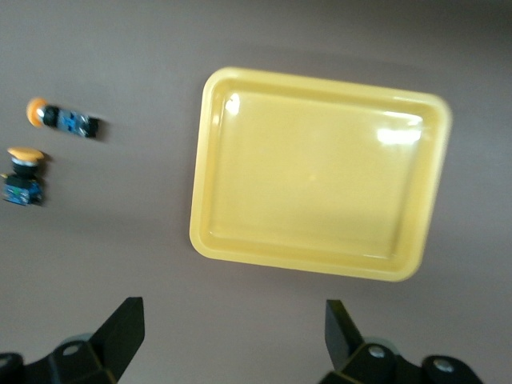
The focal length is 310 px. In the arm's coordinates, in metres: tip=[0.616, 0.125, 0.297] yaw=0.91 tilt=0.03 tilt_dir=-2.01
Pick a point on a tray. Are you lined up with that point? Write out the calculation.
Tray: pixel (318, 171)
Going straight down, the gripper lands at: (255, 208)
Offset right in the image ≈ 0.093 m
Offset up in the image ≈ 0.055 m
Image right, in the arm's axes = (cos(yaw), sin(yaw)) = (cos(0.91), sin(0.91)) = (0.614, 0.790)
Image up, in the arm's axes = (-sin(yaw), cos(yaw)) = (-0.790, 0.614)
Move = offset right × image right + offset up × image up = 0.093 × (0.614, 0.790) + 0.055 × (-0.790, 0.614) = (0.014, 0.107) m
New position = tip + move = (0.616, 0.125) + (0.014, 0.107) = (0.630, 0.232) m
Length of the move = √(0.014² + 0.107²) = 0.108 m
Lined up (within 0.02 m)? 0.108 ≥ 0.02, so no
